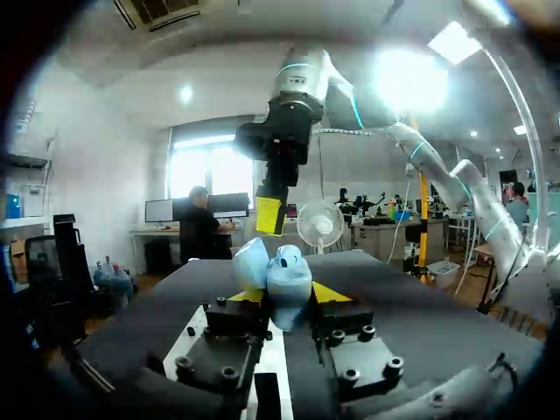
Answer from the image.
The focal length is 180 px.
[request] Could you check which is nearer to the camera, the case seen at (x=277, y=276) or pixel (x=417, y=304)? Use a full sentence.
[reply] When the case seen at (x=277, y=276) and pixel (x=417, y=304) are compared by distance to the camera, the closer is the case seen at (x=277, y=276).
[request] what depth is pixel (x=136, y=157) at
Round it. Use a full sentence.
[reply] Relative to the camera, pixel (x=136, y=157) sits at a depth of 2.1 meters.
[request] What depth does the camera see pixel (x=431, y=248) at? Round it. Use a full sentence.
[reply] Along the camera's viewing axis, pixel (x=431, y=248) is 1.5 meters out.
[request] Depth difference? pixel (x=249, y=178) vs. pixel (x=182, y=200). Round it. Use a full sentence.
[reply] Relative to the camera, pixel (x=249, y=178) is deeper than pixel (x=182, y=200) by 0.5 meters.
